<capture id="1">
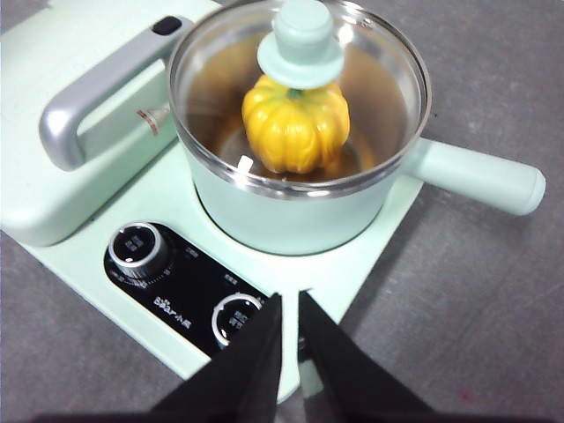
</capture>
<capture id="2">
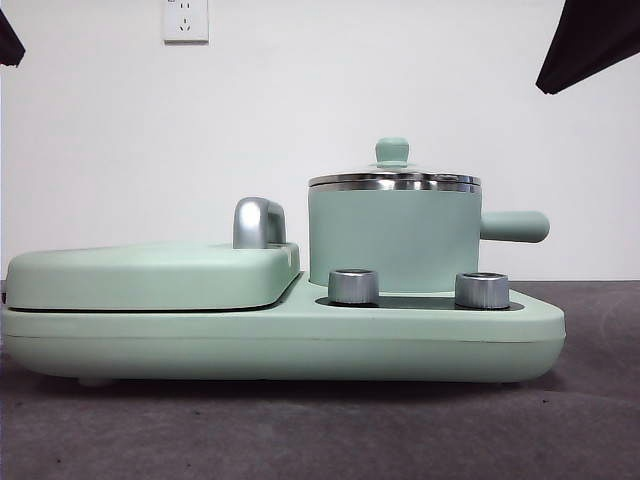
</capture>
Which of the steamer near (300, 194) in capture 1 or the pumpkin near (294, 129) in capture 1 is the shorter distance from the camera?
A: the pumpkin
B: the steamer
B
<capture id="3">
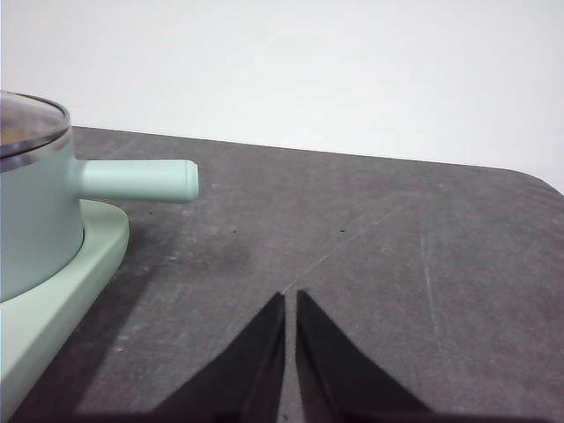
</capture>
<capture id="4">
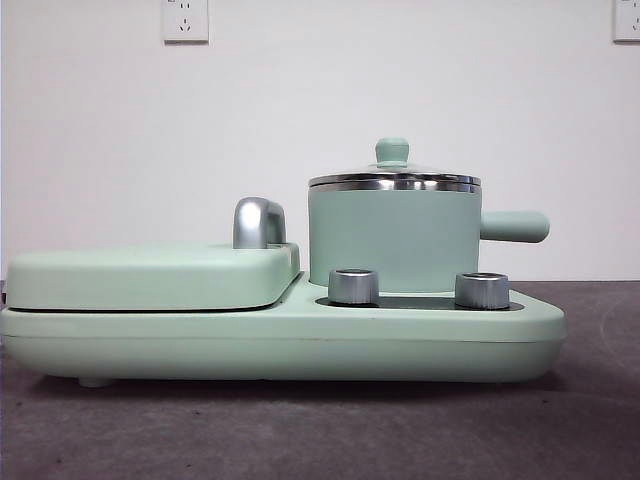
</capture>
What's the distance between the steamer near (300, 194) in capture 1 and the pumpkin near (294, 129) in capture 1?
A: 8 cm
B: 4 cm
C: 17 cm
A
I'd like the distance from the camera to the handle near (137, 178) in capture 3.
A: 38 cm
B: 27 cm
B
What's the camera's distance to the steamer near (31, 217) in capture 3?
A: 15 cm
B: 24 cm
B
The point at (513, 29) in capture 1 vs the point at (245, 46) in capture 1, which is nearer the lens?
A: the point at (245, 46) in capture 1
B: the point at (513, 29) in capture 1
A
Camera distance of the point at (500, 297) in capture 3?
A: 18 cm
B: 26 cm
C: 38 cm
C
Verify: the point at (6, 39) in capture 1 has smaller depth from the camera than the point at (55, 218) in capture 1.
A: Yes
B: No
B
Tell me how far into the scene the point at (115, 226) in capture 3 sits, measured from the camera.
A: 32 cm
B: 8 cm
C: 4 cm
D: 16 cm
A
